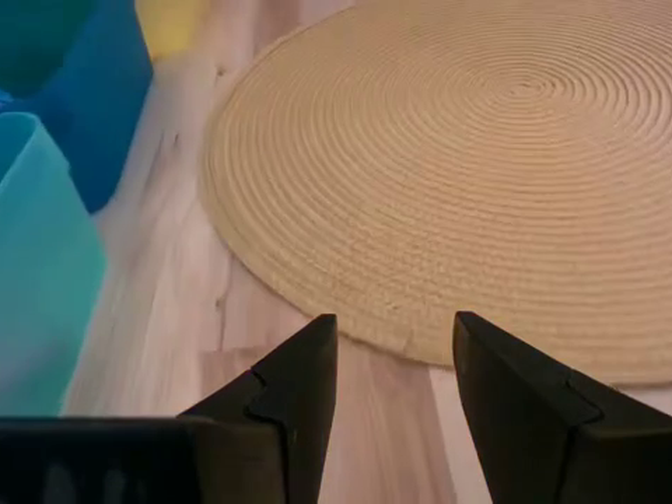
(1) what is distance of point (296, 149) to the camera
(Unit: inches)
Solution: 10.1 in.
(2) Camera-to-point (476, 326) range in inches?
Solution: 3.7 in.
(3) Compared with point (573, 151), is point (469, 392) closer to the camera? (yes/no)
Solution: Yes.
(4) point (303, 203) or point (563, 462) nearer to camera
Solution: Point (563, 462).
